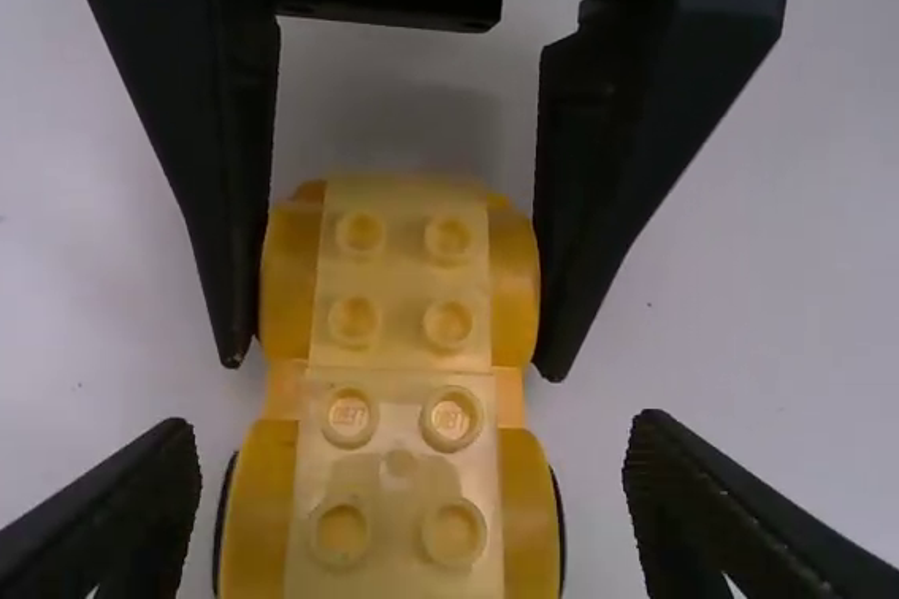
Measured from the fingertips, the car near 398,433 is 0.5 centimetres away.
